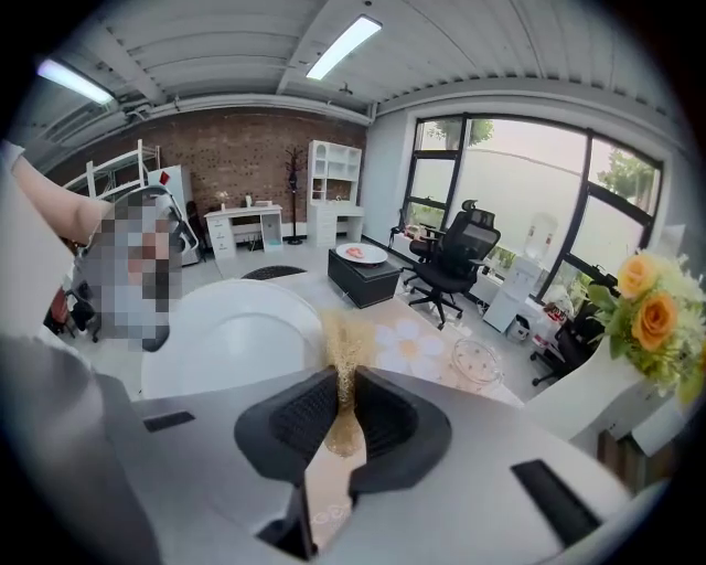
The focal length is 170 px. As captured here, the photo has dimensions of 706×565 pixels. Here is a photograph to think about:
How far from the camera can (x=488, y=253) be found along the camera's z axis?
130.7 centimetres

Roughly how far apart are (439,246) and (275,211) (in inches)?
98.24

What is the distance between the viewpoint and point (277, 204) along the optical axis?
2.782 m

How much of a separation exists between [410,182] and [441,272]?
203.4cm

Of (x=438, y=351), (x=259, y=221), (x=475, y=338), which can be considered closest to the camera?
(x=438, y=351)

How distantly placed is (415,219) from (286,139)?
107.61 inches

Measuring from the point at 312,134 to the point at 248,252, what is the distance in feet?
8.077

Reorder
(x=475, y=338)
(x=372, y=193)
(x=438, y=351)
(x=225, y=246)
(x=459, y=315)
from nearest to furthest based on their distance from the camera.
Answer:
(x=438, y=351)
(x=475, y=338)
(x=459, y=315)
(x=225, y=246)
(x=372, y=193)

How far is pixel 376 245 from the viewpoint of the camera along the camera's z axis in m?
3.403

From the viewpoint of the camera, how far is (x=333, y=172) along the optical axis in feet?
9.661

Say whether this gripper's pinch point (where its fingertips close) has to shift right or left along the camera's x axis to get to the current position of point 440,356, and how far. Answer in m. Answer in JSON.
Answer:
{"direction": "right", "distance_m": 0.208}

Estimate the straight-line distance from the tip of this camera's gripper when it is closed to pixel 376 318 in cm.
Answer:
32.2

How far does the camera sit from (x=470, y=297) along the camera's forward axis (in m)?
1.933

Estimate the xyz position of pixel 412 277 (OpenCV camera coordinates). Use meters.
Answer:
(0.840, -0.113, 2.130)

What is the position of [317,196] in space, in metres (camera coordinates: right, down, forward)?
(-0.631, -1.776, 3.054)

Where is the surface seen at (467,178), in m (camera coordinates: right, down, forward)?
(1.703, -1.554, 1.850)

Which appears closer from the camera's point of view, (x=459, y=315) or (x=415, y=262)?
(x=459, y=315)

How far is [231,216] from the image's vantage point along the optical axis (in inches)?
83.26

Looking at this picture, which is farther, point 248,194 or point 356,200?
point 356,200

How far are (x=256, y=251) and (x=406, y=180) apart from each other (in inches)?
117.75

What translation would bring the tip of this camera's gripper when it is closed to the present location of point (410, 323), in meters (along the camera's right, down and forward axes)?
(0.166, 0.044, 0.301)

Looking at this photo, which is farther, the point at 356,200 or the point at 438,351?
the point at 356,200

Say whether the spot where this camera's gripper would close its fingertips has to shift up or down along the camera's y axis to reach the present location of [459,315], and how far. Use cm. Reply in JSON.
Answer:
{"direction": "down", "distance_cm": 26.5}

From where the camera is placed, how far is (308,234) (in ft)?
10.762

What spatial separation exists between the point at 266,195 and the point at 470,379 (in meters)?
3.426

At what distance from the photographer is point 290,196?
9.287ft

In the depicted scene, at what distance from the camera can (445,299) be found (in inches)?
72.09
